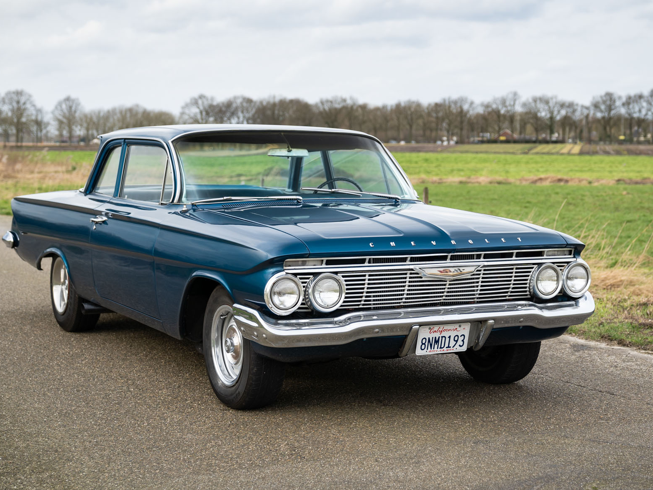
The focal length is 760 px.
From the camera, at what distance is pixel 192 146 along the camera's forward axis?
5.06m

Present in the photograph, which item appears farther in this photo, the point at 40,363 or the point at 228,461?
the point at 40,363

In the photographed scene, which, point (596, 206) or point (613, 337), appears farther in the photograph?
point (596, 206)

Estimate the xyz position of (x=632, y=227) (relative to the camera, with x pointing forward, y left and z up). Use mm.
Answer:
(18400, -7315, 410)

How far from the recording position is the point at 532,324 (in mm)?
4249

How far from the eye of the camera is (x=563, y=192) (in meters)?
30.1

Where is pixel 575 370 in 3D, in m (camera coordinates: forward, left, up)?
(5.40, -1.75, -0.88)

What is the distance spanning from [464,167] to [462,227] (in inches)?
2079

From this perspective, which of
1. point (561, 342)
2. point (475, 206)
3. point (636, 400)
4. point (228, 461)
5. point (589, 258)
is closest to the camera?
point (228, 461)

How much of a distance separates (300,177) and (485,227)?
1.60 m

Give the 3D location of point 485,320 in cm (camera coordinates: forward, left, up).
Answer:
(410, -85, -40)

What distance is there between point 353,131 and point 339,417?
8.01 ft

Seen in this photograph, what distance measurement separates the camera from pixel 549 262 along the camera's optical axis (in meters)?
4.37

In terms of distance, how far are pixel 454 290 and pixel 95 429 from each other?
2.04 m

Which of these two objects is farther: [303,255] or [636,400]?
[636,400]

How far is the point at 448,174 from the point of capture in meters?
46.4

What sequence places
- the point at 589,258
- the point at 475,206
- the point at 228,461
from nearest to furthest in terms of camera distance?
the point at 228,461
the point at 589,258
the point at 475,206

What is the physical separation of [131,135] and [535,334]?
3.20m

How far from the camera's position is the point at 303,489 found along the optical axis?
10.6ft

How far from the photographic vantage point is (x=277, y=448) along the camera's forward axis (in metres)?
3.72

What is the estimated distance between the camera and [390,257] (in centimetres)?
394

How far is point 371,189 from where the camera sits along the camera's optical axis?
554cm

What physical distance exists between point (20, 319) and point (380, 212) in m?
3.65
